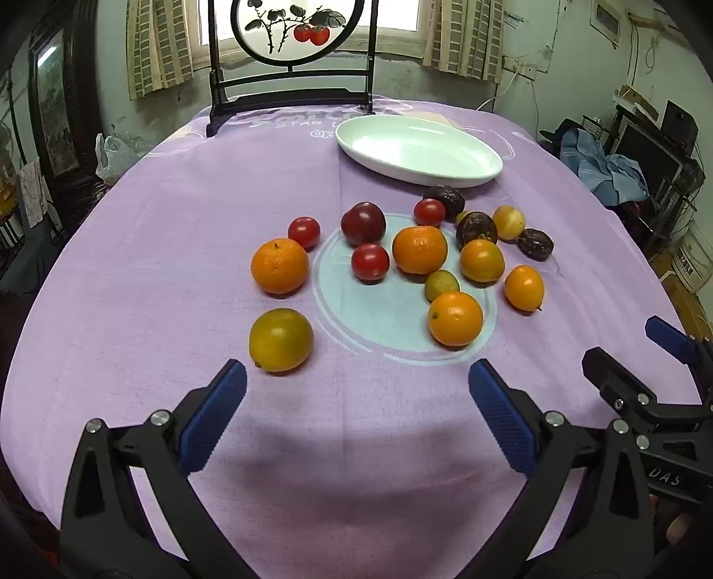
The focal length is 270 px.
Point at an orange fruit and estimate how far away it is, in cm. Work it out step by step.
Position in the image: (456, 318)
Endpoints: (455, 291), (455, 348)
Size in pixels = 348 - 291 = 57 px
Real size ≈ 3.7 cm
Depth = focal length × real size / size in pixels = 270 × 3.7 / 57 = 17.5 cm
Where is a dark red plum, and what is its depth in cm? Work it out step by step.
Position in the image: (362, 222)
Endpoints: (340, 226), (385, 220)
Size in pixels = √((385 - 340)² + (226 - 220)²) = 45 px
Real size ≈ 3.7 cm
Depth = focal length × real size / size in pixels = 270 × 3.7 / 45 = 22.2 cm
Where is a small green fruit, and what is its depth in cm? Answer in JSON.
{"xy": [440, 284], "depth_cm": 19.1}
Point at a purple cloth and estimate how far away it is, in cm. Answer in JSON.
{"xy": [178, 222], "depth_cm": 25.7}
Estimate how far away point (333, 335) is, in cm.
18.0
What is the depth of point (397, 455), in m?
0.130
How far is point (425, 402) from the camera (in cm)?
15.2
